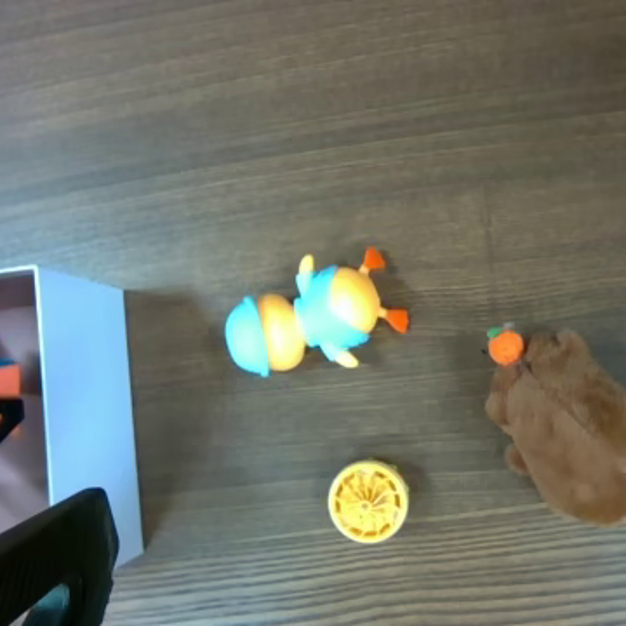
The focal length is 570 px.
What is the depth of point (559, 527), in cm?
37.4
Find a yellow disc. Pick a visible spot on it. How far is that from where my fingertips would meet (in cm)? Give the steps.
Where the fingertips would meet: pixel (396, 518), depth ≈ 9.5 cm
Yellow disc: pixel (371, 487), depth ≈ 36.3 cm
Forward = object depth - fingertip depth = 36.3 - 9.5 = 26.8 cm
Right of the fingertips ≈ -1.7 cm
Down from the fingertips ≈ 7.9 cm
Straight-line distance = √(forward² + right² + down²) = √(26.8² + (-1.7)² + 7.9²) = 28.0 cm
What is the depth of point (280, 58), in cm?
43.1
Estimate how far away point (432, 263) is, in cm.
40.2
